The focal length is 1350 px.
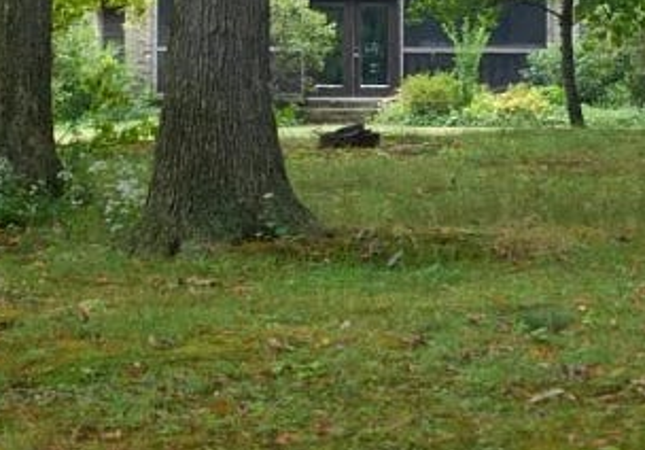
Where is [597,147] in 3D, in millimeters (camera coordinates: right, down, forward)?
(2894, -808, 14086)

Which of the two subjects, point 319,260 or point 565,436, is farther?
point 319,260

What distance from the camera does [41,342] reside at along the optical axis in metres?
5.84

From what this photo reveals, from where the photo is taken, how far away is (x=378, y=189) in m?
10.8

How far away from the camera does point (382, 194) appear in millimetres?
10507

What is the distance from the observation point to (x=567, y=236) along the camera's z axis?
837 cm

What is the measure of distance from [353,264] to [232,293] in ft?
3.44

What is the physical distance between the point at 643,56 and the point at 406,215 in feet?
66.0

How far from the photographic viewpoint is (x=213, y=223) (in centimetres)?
796

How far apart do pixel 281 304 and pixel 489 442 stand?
2478 mm

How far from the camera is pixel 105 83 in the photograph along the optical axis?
24.9 metres

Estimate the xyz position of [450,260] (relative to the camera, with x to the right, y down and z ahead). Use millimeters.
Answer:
(731, 200, 7718)

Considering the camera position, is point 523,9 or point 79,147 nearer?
point 79,147

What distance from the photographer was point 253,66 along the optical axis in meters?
8.03

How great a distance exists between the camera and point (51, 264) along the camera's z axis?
7982 millimetres

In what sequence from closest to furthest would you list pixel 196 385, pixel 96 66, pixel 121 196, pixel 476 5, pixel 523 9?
pixel 196 385, pixel 121 196, pixel 476 5, pixel 96 66, pixel 523 9

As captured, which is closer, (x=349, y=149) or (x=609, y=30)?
(x=349, y=149)

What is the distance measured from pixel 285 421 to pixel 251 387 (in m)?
0.48

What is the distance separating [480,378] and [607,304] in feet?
4.97

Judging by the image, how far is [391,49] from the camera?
3785cm

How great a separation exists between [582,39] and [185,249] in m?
24.6

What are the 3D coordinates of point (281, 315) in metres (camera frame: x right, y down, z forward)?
(-0.18, 0.40, 6.17)

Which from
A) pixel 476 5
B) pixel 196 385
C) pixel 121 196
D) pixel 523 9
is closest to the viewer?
pixel 196 385
